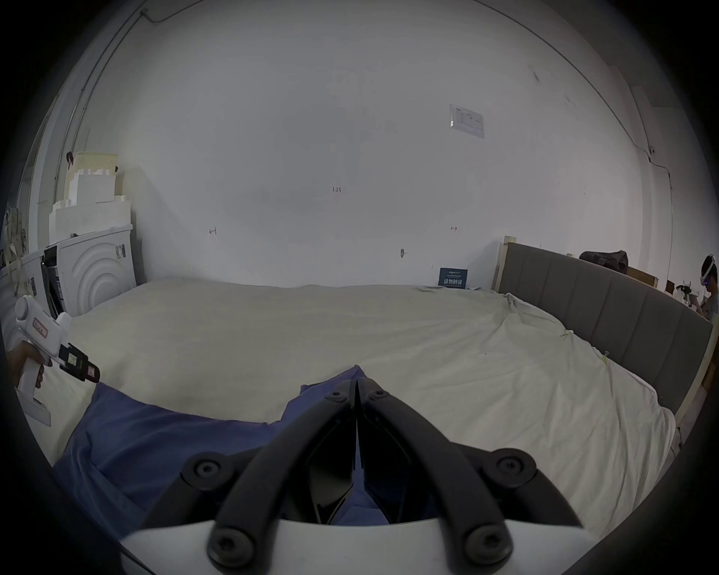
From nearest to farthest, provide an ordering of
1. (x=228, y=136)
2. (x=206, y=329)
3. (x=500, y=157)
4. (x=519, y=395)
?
(x=519, y=395), (x=206, y=329), (x=228, y=136), (x=500, y=157)

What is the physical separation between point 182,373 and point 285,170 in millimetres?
913

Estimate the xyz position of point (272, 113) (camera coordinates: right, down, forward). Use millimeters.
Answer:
(-428, -861, 758)

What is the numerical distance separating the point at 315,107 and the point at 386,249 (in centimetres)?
80.6

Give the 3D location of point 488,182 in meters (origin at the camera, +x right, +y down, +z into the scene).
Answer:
(0.719, -0.592, 0.956)

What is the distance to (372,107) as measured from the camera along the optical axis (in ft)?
2.614

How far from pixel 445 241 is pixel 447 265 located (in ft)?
0.425

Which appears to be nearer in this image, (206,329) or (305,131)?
(206,329)

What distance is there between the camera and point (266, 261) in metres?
0.991

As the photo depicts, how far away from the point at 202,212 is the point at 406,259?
43.66 inches

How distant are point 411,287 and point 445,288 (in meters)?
0.192

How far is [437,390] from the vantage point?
1.255ft

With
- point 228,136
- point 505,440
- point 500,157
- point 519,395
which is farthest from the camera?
point 500,157

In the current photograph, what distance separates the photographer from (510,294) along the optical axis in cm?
85.8

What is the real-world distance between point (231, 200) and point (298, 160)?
15.17 inches

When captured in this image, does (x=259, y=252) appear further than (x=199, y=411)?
Yes

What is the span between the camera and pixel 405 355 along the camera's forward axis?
1.630ft

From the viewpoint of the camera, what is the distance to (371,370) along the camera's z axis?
17.38 inches

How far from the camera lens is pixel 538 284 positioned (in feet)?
2.424

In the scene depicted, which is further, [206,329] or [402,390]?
[206,329]

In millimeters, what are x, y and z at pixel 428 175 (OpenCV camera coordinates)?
(340, -559, 932)

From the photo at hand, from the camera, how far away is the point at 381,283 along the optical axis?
3.540ft

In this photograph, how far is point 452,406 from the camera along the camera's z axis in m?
0.341
